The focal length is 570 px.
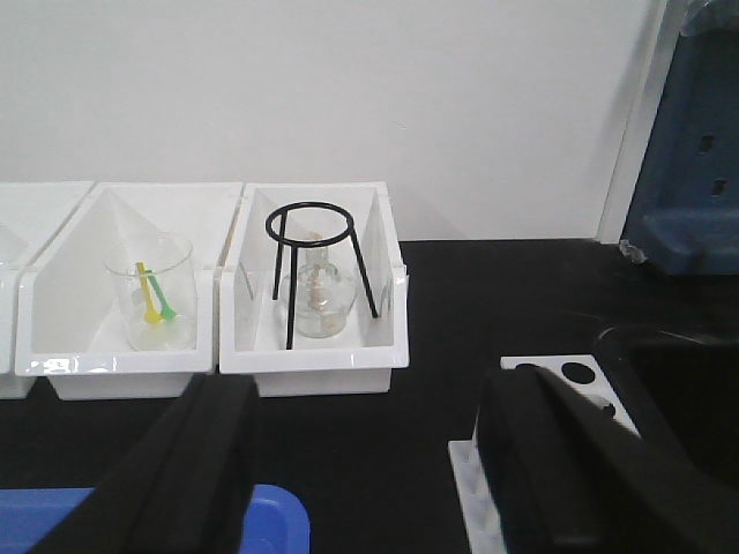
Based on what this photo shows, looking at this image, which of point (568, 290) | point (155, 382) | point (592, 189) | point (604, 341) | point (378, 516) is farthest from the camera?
point (592, 189)

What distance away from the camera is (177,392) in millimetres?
507

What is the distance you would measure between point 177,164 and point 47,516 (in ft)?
1.339

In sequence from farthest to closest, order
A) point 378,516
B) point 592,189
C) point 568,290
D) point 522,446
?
point 592,189 > point 568,290 > point 378,516 > point 522,446

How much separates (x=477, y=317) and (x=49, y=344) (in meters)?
0.405

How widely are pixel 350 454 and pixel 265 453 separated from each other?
69mm

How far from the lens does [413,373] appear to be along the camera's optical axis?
54.2 cm

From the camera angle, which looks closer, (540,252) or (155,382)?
(155,382)

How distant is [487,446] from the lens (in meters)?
0.107

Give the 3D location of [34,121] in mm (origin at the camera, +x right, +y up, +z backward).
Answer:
(-376, 154, -646)

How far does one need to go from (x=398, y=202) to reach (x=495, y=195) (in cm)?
12.1

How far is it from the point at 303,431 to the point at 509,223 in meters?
0.399

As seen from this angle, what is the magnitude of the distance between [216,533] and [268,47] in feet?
1.981

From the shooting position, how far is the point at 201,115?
65.1cm

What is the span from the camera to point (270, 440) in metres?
0.473

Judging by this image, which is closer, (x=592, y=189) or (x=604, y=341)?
(x=604, y=341)

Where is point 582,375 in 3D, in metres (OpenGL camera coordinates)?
(0.150, -0.083, -0.413)

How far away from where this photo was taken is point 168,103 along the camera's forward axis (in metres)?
0.641

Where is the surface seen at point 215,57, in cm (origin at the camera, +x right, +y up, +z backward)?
(-16.7, 21.7, -61.7)

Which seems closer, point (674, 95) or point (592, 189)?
point (674, 95)

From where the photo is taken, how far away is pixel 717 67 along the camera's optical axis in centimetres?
60.8

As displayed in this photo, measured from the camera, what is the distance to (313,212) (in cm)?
56.2

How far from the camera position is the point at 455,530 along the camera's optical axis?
0.412 metres
